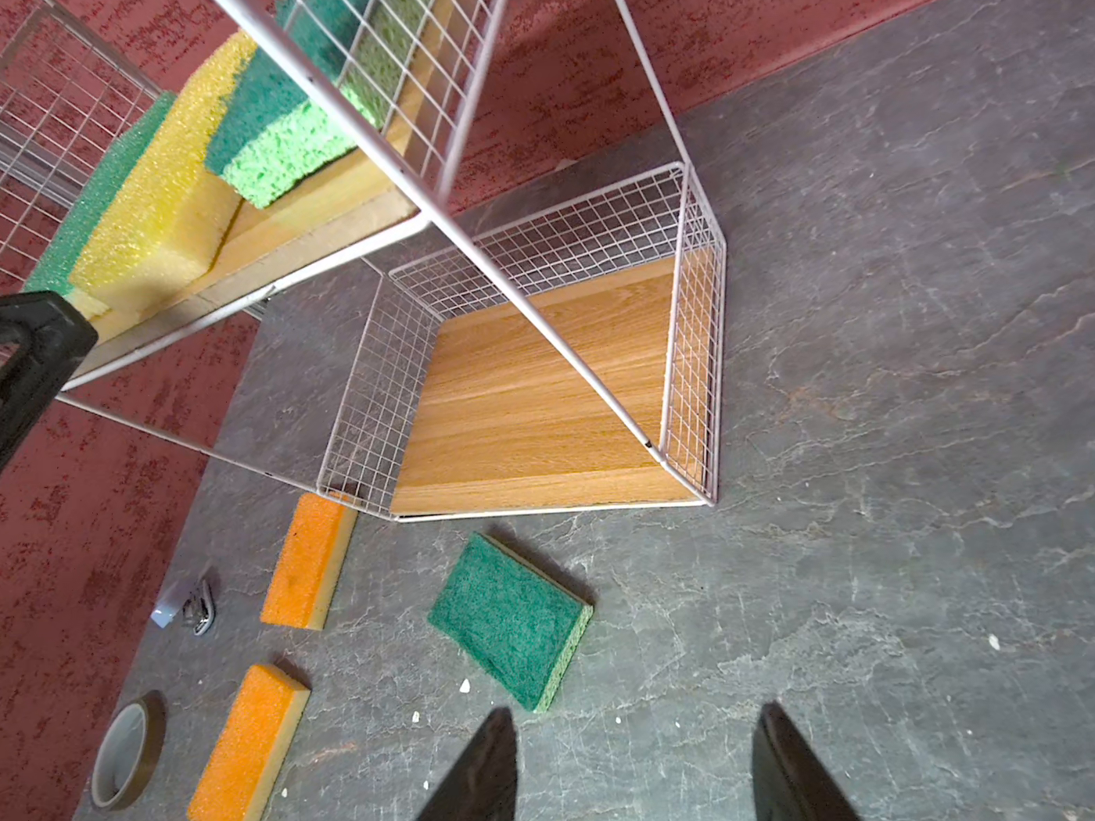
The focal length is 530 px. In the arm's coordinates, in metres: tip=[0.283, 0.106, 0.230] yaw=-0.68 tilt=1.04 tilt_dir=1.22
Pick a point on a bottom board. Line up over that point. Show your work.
Bottom board: pixel (518, 438)
Going straight down, the gripper lands at: (831, 737)
Gap right in the image ≈ -0.200 m
Gap up in the image ≈ 0.200 m
Image right, in the arm's axes = (cos(yaw), sin(yaw)) = (cos(-0.68), sin(-0.68)) = (0.778, -0.629)
Image up, in the arm's axes = (-sin(yaw), cos(yaw)) = (0.629, 0.778)
Move = gap right × image right + gap up × image up = -0.200 × (0.778, -0.629) + 0.200 × (0.629, 0.778) = (-0.030, 0.281) m
Goal = tip + move = (0.283, 0.106) + (-0.030, 0.281) = (0.253, 0.387) m
Distance to move = √((-0.030)² + 0.281²) = 0.283 m
Lined up already (within 0.02 m)? 0.283 ≥ 0.02, so no
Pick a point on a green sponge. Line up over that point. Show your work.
Green sponge: pixel (507, 614)
Going straight down, the gripper lands at: (831, 737)
Gap right in the image ≈ -0.194 m
Gap up in the image ≈ 0.071 m
Image right, in the arm's axes = (cos(yaw), sin(yaw)) = (cos(-0.68), sin(-0.68)) = (0.778, -0.629)
Image up, in the arm's axes = (-sin(yaw), cos(yaw)) = (0.629, 0.778)
Move = gap right × image right + gap up × image up = -0.194 × (0.778, -0.629) + 0.071 × (0.629, 0.778) = (-0.106, 0.177) m
Goal = tip + move = (0.283, 0.106) + (-0.106, 0.177) = (0.177, 0.283) m
Distance to move = √((-0.106)² + 0.177²) = 0.206 m
Lined up already (within 0.02 m)? 0.206 ≥ 0.02, so no
